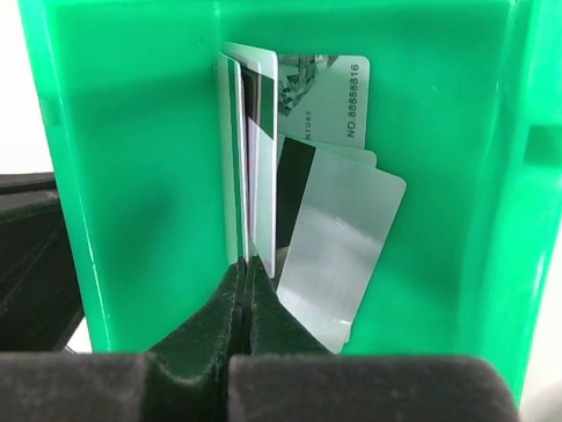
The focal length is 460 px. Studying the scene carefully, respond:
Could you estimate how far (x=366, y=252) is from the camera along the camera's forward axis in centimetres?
17.4

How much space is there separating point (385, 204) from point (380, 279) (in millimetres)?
32

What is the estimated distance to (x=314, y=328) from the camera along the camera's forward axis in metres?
0.197

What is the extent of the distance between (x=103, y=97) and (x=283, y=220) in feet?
0.273

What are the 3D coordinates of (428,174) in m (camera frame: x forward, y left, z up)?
(0.154, -0.049, 0.012)

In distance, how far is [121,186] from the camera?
0.130 meters

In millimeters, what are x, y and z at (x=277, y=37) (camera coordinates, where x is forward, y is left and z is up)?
(154, 1, 58)

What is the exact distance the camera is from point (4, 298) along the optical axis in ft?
0.421

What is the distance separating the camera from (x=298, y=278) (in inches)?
7.43

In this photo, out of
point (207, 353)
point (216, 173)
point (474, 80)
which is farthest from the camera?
point (216, 173)

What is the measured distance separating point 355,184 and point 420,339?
69mm

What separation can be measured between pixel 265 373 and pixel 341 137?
5.30 inches

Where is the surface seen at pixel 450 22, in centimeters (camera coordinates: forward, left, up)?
(13.7, -5.0, 5.6)

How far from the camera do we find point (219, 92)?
0.156 meters

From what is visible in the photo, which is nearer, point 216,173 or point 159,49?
point 159,49

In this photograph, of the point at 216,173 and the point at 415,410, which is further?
the point at 216,173

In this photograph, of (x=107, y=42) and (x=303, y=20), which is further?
(x=303, y=20)

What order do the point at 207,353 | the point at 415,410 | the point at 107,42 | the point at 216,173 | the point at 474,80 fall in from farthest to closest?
the point at 216,173 → the point at 474,80 → the point at 107,42 → the point at 207,353 → the point at 415,410

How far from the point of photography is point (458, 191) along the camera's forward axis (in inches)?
6.00

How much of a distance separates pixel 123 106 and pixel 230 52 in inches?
1.62

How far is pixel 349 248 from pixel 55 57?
0.118m

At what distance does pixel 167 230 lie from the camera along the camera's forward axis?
149 millimetres

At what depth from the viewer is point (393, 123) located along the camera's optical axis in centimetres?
15.3
